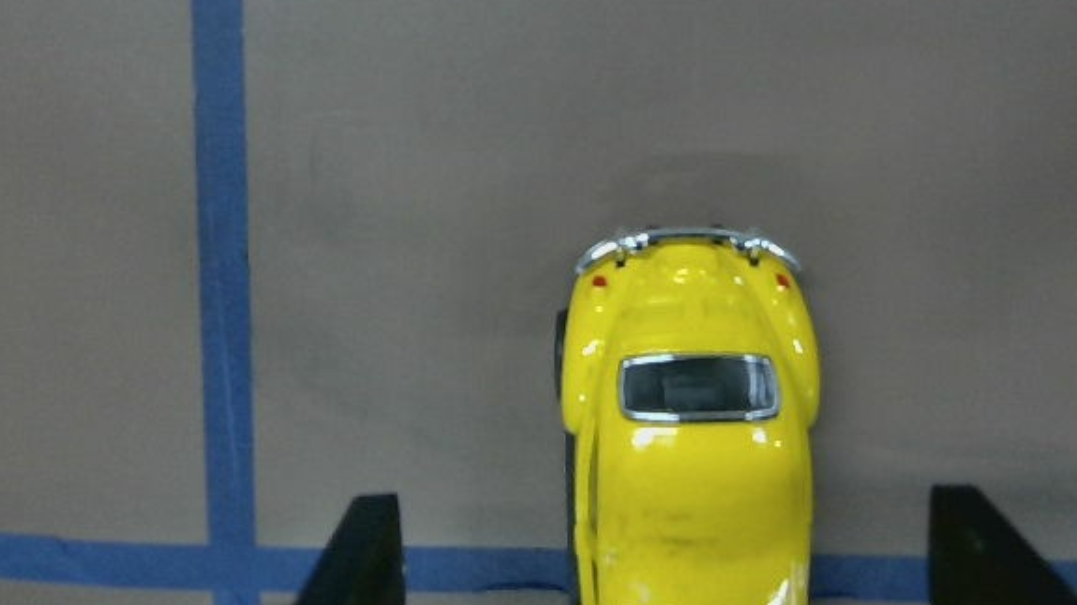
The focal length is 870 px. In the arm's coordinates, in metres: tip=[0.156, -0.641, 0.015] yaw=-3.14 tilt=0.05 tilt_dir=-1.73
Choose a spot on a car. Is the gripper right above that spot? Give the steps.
Car: at (685, 335)
Going straight down, the gripper lands at: (659, 508)
Offset right in the image ≈ 0.005 m
Offset up in the image ≈ 0.035 m
Image right, in the arm's axes = (cos(yaw), sin(yaw)) = (cos(-3.14), sin(-3.14)) = (-1.000, -0.002)
Image up, in the arm's axes = (-sin(yaw), cos(yaw)) = (0.002, -1.000)
Move = offset right · image right + offset up · image up = 0.005 · (-1.000, -0.002) + 0.035 · (0.002, -1.000) = (-0.005, -0.035) m
Goal = tip + move = (0.156, -0.641) + (-0.005, -0.035) = (0.151, -0.676) m
Length of the move = √((-0.005)² + (-0.035)²) = 0.035 m
Lined up (within 0.02 m)? 0.035 ≥ 0.02, so no
